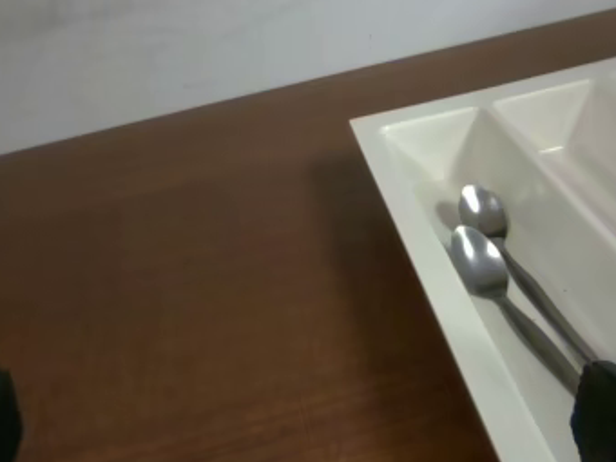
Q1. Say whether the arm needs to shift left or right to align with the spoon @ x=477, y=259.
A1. right

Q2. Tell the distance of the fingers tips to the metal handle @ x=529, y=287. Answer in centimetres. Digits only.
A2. 26.3

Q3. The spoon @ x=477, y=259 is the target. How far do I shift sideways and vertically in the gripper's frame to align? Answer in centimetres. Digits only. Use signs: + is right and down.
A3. 9.8, 10.6

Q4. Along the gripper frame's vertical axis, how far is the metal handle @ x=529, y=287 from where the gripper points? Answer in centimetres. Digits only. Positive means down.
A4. 11.9

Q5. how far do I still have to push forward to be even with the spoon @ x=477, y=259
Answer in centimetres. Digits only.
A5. 20.4

